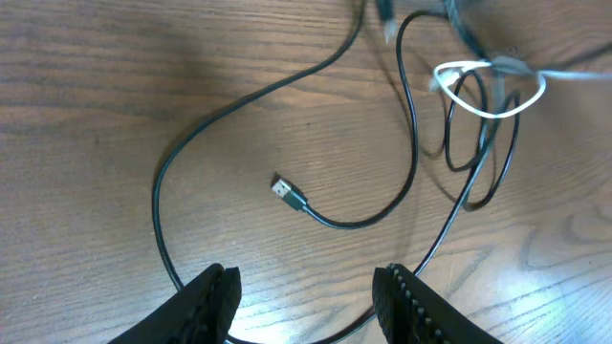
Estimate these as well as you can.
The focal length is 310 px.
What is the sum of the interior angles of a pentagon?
The interior angles of a pentagon add up to 540 degrees.
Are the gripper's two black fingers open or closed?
The gripper's fingers are open, with a gap between them.
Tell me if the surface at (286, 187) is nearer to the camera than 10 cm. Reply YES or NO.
NO.
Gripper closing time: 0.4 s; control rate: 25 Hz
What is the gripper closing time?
0.4 s
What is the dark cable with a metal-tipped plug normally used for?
It is normally used to connect electronic devices for power or data.
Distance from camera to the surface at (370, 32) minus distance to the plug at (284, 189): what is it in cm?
6.3
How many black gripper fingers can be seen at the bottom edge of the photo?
Two fingers
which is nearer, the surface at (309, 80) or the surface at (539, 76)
surface at (309, 80)
